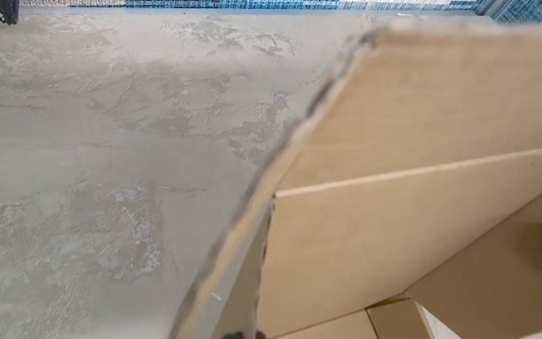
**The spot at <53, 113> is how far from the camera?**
Around 31.0 centimeters

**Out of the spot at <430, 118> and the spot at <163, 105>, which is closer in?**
The spot at <430, 118>

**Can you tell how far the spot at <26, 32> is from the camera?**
Around 34.5 centimeters

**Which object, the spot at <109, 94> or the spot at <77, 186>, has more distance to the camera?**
The spot at <109, 94>

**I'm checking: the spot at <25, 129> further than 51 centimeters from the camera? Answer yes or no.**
No

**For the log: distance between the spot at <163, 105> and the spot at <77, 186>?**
Around 11.6 centimeters

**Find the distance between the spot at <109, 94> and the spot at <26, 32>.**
Around 11.7 centimeters

